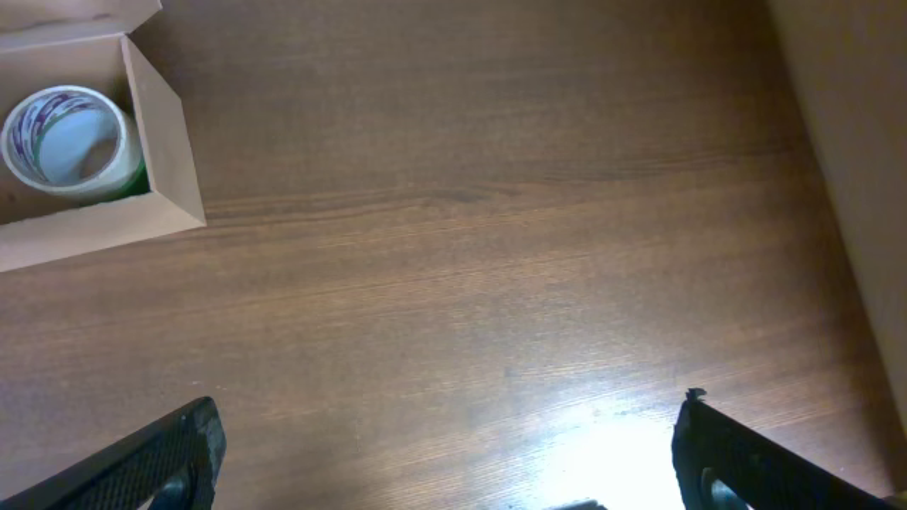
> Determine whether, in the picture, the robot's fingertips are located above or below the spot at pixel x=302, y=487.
above
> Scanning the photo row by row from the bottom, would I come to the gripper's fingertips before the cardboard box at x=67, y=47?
yes
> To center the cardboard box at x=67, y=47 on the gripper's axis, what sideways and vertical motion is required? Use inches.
left 11.8 in; up 2.8 in
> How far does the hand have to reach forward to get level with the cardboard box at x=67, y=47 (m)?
0.317 m
